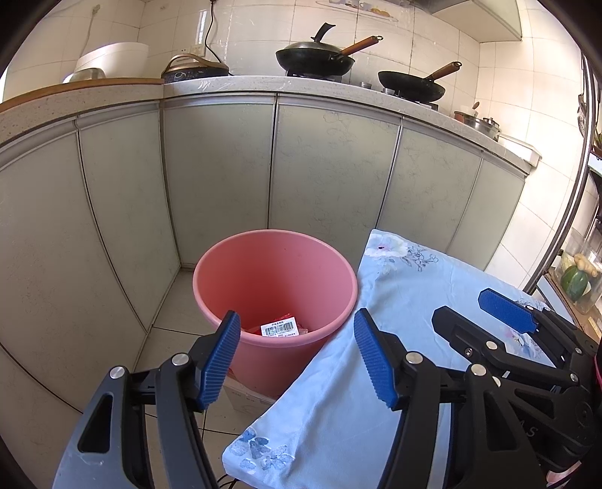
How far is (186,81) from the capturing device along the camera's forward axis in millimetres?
491

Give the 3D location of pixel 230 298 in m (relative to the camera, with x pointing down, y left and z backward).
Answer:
(0.074, 0.118, -0.386)

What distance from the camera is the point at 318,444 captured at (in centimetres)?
14.7

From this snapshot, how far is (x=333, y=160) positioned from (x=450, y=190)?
48.6cm

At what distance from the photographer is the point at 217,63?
63.3 cm

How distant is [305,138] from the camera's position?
0.65 m

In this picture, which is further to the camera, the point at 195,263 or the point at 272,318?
the point at 195,263

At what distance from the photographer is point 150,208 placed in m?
0.63

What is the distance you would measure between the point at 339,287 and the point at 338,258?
45 mm

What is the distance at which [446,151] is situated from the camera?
0.65 metres

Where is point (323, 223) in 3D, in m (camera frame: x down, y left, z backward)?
(-0.113, -0.087, -0.829)

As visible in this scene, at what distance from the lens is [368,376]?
0.700ft

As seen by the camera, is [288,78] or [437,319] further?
[288,78]

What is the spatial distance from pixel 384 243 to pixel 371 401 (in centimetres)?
29.4

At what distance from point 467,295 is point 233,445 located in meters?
0.41

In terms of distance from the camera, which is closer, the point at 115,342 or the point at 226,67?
the point at 115,342

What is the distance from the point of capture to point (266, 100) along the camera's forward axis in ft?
1.87

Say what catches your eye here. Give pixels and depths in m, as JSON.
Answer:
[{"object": "rice cooker", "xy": [195, 72], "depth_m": 0.580}, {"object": "pink bucket", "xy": [275, 263], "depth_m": 0.423}, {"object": "white barcode label", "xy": [280, 328], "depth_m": 0.250}, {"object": "cardboard box", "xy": [245, 395], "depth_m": 0.417}]
